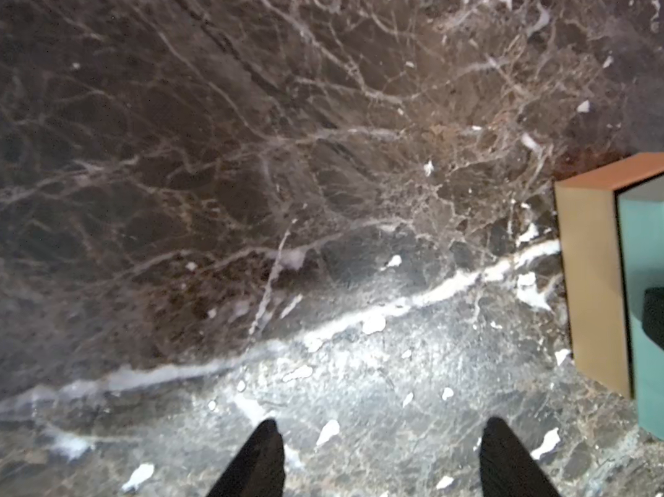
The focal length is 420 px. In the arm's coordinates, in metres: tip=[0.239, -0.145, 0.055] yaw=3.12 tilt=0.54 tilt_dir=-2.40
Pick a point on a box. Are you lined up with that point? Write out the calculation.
Box: pixel (585, 193)
Going straight down, the gripper lands at: (325, 359)
Error right in the image: about 0.091 m
Error up in the image: about 0.049 m
Image right, in the arm's axes = (cos(yaw), sin(yaw)) = (cos(3.12), sin(3.12)) = (-1.000, 0.022)
Image up, in the arm's axes = (-sin(yaw), cos(yaw)) = (-0.022, -1.000)
Move = error right * image right + error up * image up = 0.091 * (-1.000, 0.022) + 0.049 * (-0.022, -1.000) = (-0.092, -0.047) m
Target = tip + move = (0.239, -0.145) + (-0.092, -0.047) = (0.147, -0.192) m
Distance to move = sqrt((-0.092)^2 + (-0.047)^2) = 0.103 m
Lined up (within 0.02 m)? 0.103 >= 0.02, so no
